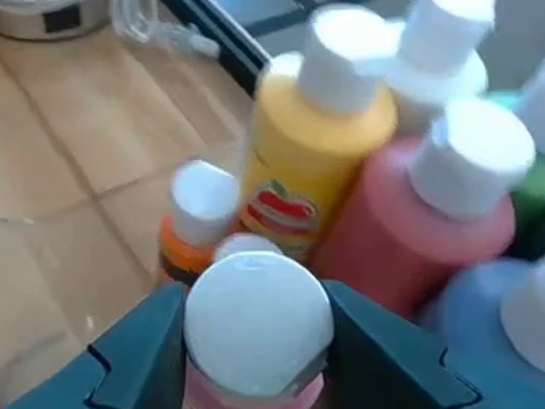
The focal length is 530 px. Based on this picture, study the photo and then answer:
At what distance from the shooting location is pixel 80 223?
0.965 ft

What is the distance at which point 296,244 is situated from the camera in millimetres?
217

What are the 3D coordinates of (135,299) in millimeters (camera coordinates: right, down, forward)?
(-74, 51, 275)

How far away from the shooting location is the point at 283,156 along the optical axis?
0.602 ft

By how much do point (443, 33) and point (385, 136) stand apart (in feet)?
0.140

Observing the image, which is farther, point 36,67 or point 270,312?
point 36,67

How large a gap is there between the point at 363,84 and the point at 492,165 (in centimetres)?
4.6

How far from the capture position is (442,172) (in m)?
0.153

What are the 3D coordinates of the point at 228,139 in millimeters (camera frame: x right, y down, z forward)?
(-31, -43, 356)

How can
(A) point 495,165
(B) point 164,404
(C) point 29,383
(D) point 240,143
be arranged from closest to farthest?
(B) point 164,404
(A) point 495,165
(C) point 29,383
(D) point 240,143

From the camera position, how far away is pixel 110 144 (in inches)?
13.07

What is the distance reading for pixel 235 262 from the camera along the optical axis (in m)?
0.096

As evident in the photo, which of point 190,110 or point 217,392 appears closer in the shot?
point 217,392

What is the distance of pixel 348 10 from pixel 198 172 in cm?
7.9

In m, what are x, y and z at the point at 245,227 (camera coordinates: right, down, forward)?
(-0.012, 0.010, 0.224)

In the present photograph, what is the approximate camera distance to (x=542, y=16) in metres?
2.234

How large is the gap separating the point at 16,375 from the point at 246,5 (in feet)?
6.054

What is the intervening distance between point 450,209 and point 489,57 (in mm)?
2047

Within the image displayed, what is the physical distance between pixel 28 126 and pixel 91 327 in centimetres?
14.6

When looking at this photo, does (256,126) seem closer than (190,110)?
Yes

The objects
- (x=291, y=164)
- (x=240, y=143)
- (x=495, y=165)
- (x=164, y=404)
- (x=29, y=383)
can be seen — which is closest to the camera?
(x=164, y=404)

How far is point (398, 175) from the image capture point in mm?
170

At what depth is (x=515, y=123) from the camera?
15.5cm
